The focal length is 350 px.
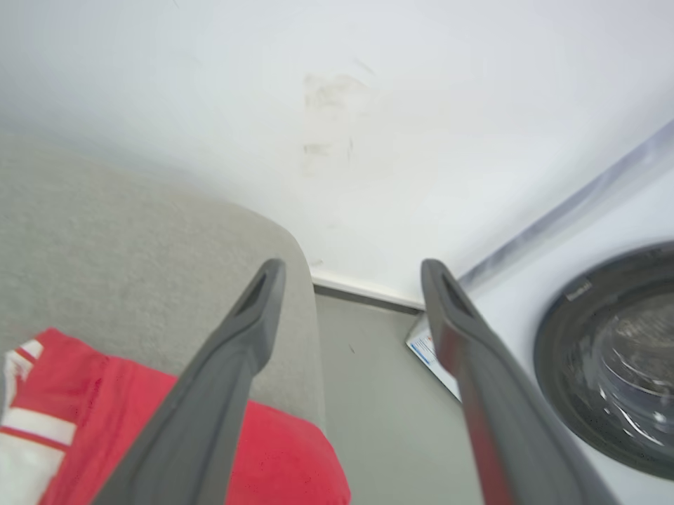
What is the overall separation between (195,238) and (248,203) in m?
0.269

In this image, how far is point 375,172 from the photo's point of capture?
0.591 meters

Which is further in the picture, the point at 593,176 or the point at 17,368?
the point at 593,176

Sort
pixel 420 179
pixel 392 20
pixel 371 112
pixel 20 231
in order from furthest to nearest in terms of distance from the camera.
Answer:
pixel 420 179
pixel 371 112
pixel 392 20
pixel 20 231

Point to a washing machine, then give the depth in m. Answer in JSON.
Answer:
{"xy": [672, 350], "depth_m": 0.631}

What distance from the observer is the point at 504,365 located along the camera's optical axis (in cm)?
7.4

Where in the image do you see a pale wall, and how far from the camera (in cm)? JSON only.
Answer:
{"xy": [319, 105], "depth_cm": 49.7}

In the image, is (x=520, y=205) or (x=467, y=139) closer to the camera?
(x=467, y=139)

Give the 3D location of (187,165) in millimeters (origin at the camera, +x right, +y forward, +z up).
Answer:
(-235, 544, 138)

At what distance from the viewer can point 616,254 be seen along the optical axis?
1.994ft

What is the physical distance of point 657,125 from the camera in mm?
562

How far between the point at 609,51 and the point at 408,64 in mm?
301

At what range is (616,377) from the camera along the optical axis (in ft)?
2.380

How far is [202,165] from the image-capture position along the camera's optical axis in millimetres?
549

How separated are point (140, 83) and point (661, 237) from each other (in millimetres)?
853

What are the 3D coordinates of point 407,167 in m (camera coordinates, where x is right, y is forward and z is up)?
(0.121, 0.591, 0.147)

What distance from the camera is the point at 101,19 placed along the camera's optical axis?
39.3 centimetres

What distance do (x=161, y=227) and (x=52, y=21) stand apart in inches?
11.68

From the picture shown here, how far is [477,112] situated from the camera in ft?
1.733
